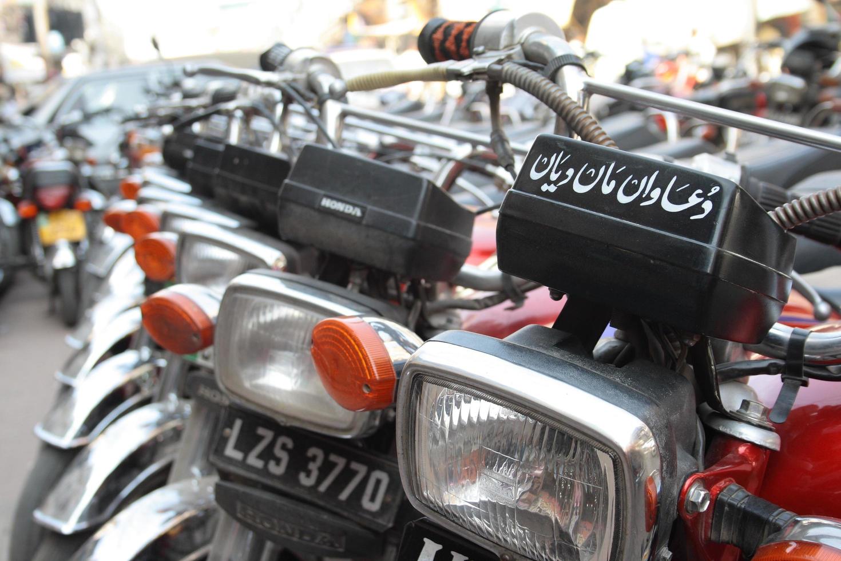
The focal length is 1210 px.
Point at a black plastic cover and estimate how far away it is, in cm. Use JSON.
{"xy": [645, 238], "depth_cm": 81.1}
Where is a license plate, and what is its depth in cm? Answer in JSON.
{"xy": [311, 469], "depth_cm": 109.6}
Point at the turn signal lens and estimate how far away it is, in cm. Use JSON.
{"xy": [353, 364], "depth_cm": 93.8}
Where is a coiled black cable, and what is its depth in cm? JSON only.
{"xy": [552, 99], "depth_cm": 93.2}
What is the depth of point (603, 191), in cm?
82.9
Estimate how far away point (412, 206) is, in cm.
103.9
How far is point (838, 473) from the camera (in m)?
0.899
